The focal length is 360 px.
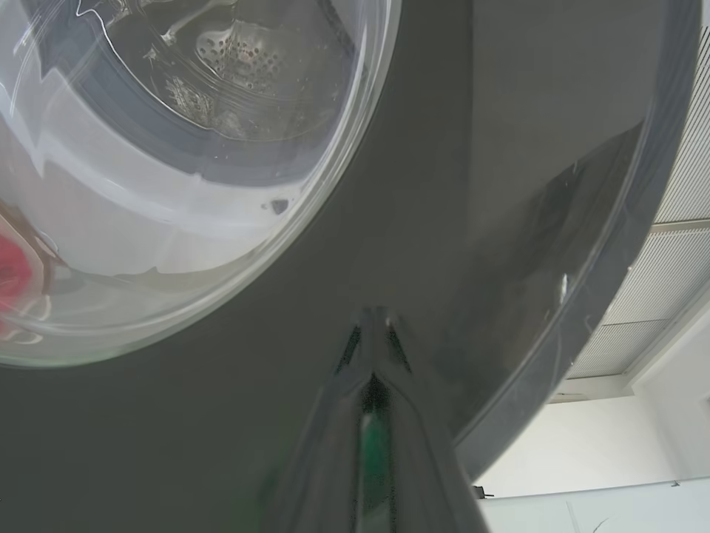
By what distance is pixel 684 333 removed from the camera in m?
2.26

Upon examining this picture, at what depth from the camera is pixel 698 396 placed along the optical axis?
7.089 ft

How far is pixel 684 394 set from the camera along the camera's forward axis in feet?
7.42

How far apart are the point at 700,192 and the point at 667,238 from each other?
312 mm

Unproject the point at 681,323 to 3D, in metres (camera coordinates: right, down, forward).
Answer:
(2.280, 0.391, 2.305)

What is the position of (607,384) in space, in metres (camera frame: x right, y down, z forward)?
(2.084, 0.974, 2.764)

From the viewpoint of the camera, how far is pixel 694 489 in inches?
45.40

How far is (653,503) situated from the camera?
1.15m

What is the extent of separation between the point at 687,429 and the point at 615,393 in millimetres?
527

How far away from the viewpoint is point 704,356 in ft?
7.01

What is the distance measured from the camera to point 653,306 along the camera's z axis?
89.78 inches

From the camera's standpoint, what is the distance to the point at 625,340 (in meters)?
2.53

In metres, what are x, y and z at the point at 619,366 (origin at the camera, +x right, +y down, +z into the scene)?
(2.182, 0.827, 2.763)

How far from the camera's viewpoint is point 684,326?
2.27 metres
